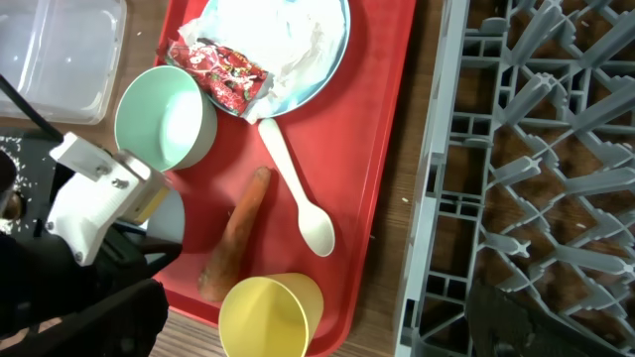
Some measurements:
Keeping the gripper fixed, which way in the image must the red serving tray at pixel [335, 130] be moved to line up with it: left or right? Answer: left
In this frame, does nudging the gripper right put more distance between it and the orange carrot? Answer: yes
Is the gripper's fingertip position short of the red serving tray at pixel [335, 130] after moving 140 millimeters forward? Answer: yes
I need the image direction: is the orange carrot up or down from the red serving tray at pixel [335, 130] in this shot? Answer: down
